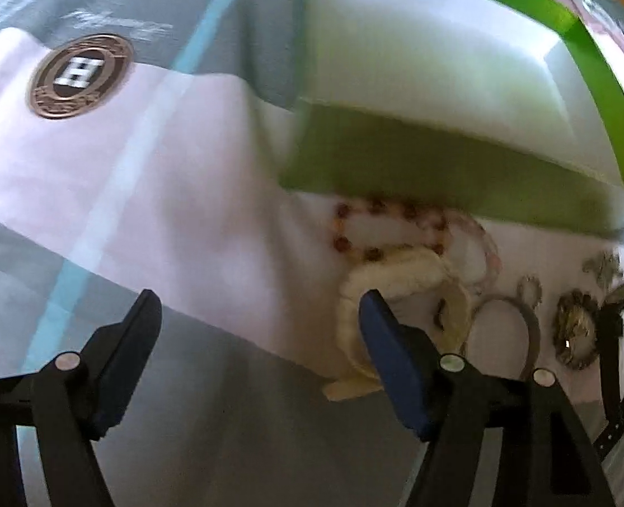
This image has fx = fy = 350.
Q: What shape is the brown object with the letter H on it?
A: It is round, like a flat disc.
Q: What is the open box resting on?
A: The patterned fabric.
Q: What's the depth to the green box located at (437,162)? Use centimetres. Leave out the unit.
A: 13.6
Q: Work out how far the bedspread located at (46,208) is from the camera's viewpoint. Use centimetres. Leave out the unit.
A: 14.3
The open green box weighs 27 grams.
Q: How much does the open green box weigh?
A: 27 grams.
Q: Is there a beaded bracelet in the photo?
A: Yes, there is.
